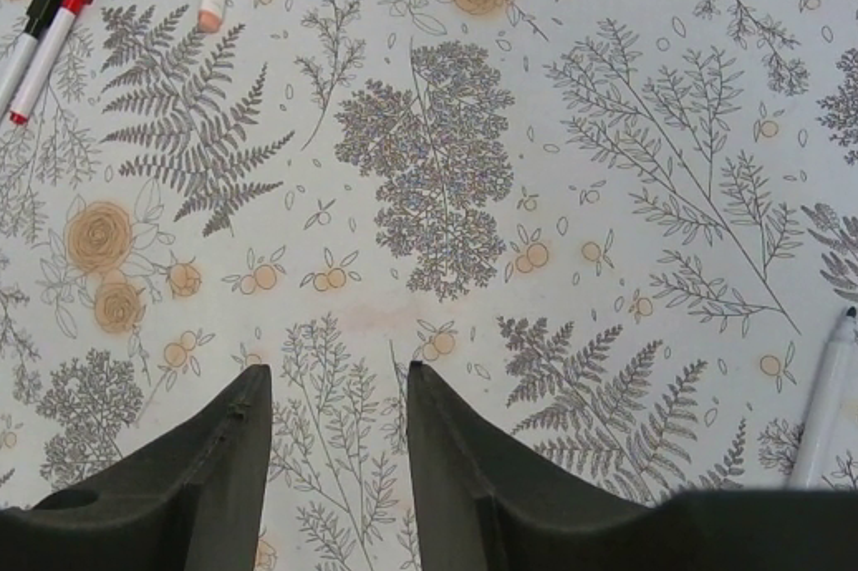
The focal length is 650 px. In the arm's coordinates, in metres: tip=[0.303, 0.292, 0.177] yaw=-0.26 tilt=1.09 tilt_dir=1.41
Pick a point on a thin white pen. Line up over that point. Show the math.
Thin white pen: at (825, 406)
Spot straight below the gripper: (407, 409)
Error right in the image ≈ 0.175 m
Error up in the image ≈ 0.000 m
Image right, in the arm's axes = (cos(yaw), sin(yaw)) = (cos(-0.26), sin(-0.26)) = (0.966, -0.257)
Image up, in the arm's axes = (-sin(yaw), cos(yaw)) = (0.257, 0.966)
Move = error right × image right + error up × image up = 0.175 × (0.966, -0.257) + 0.000 × (0.257, 0.966) = (0.169, -0.045) m
Target = tip + move = (0.303, 0.292) + (0.169, -0.045) = (0.472, 0.247) m
Length of the move = √(0.169² + (-0.045)²) = 0.175 m
Lined up before moving (within 0.02 m)? 0.175 ≥ 0.02, so no
